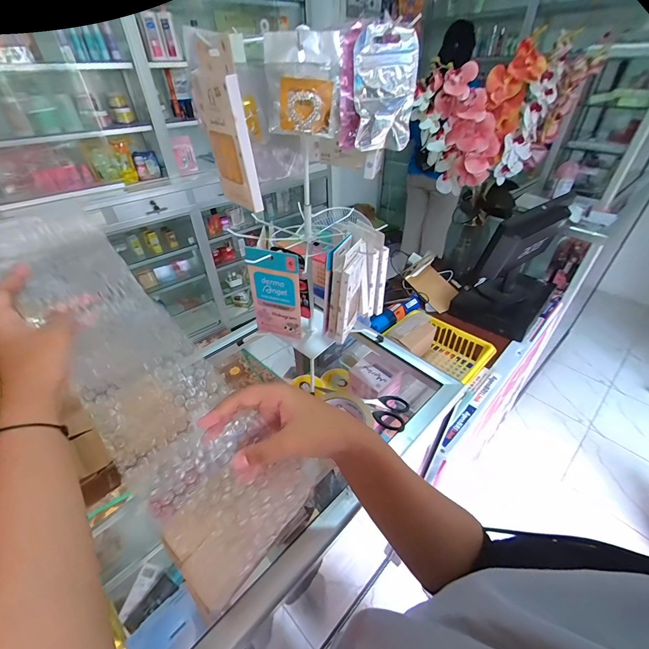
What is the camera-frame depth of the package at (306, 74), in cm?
26.8
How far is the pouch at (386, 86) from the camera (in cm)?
30.0
